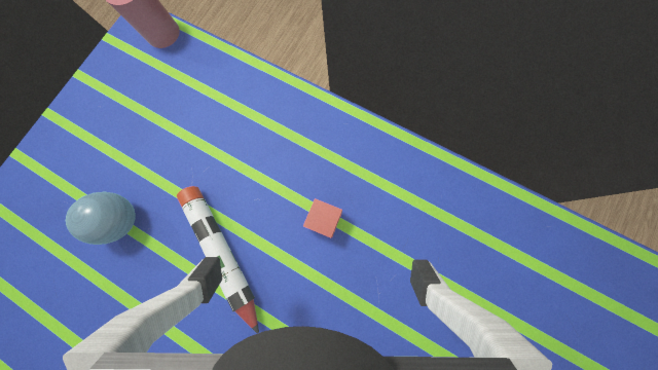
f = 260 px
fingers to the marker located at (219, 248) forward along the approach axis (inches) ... 2.2
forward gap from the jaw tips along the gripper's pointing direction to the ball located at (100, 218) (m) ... 0.053
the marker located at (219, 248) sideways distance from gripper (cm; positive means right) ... -7.6
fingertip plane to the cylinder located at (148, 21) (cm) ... 14.1
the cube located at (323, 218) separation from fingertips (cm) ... 5.9
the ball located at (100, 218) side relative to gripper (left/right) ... left
